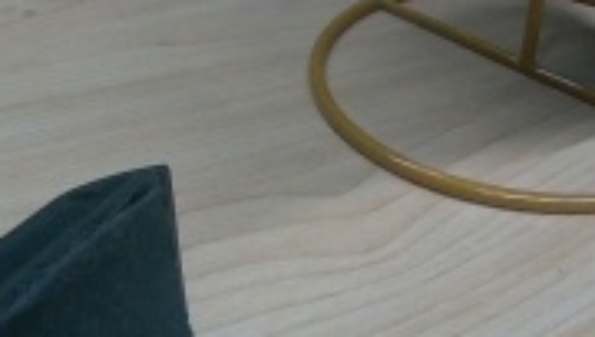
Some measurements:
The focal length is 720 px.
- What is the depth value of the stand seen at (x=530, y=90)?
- 9.8 inches
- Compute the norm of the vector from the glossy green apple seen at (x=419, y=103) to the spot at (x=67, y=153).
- not visible
